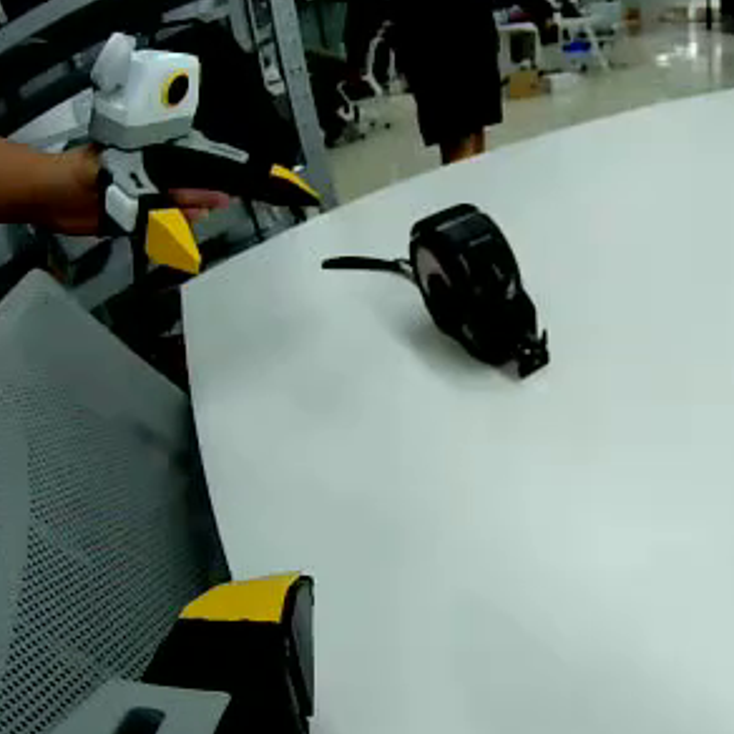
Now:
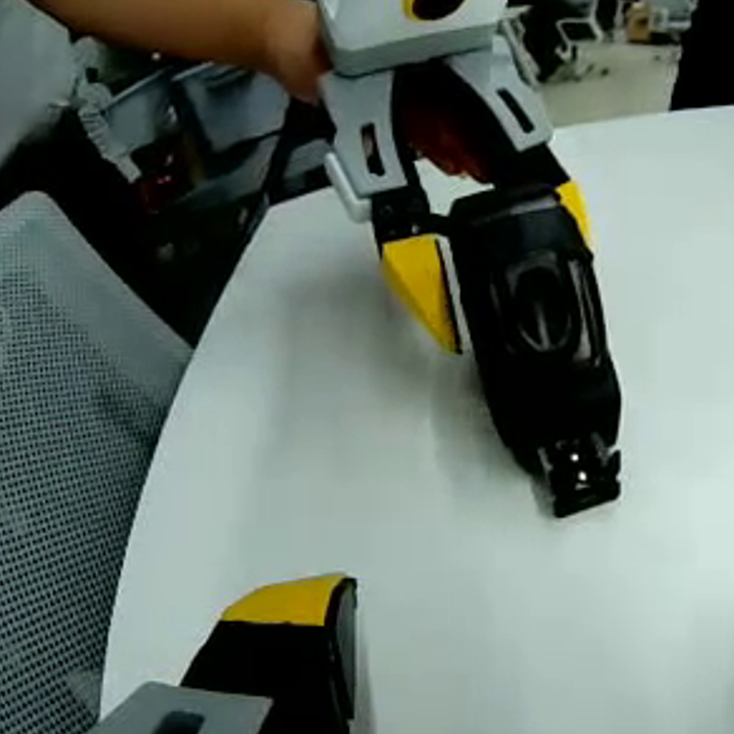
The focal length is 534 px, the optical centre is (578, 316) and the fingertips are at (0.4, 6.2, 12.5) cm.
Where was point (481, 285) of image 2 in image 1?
[454, 260]
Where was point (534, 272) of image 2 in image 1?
[481, 245]
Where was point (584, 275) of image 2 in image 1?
[504, 245]
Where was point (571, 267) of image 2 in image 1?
[499, 240]
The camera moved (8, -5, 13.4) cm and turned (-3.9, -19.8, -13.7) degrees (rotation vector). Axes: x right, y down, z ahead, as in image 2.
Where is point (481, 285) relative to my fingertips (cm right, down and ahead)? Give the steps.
Same point in image 1: (454, 260)
Lens distortion: small
With the camera's turn undone = (454, 260) rotated by (3.9, 19.8, 13.7) degrees = (660, 218)
Shift in x = 660 − 481 = 179 px
Pixels from centre = 660 − 578 = 82 px
Depth = (focal length × move right − pixels from centre × move ahead) ÷ shift = (534 × 8 − 82 × 13.4) ÷ 179 = (4272 − 1098.8) ÷ 179 = 3173.2 ÷ 179 = 17.7 cm
Right of the camera = (x − centre x) × depth ÷ focal length = (481 − 578) × 17.7 ÷ 534 = -3.2 cm
Down from the camera = (y − centre y) × depth ÷ focal length = (285 − 316) × 17.7 ÷ 534 = -1.0 cm
From the fingertips = (right, down, depth) − fingertips = (-3.2, -1.0, 17.7) − (0.4, 6.2, 12.5) = (-3.6, -7.2, 5.2) cm
Between the fingers? no
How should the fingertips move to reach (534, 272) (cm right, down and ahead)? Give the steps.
Same point in image 1: (481, 245)
Lens distortion: small
With the camera's turn undone = (481, 245) rotated by (3.9, 19.8, 13.7) degrees = (690, 208)
Shift in x = 690 − 534 = 156 px
Pixels from centre = 690 − 578 = 112 px
Depth = (focal length × move right − pixels from centre × move ahead) ÷ shift = (534 × 8 − 112 × 13.4) ÷ 156 = (4272 − 1500.8) ÷ 156 = 2771.2 ÷ 156 = 17.8 cm
Right of the camera = (x − centre x) × depth ÷ focal length = (534 − 578) × 17.8 ÷ 534 = -1.5 cm
Down from the camera = (y − centre y) × depth ÷ focal length = (272 − 316) × 17.8 ÷ 534 = -1.5 cm
From the fingertips = (right, down, depth) − fingertips = (-1.5, -1.5, 17.8) − (0.4, 6.2, 12.5) = (-1.9, -7.7, 5.3) cm
Between the fingers? no
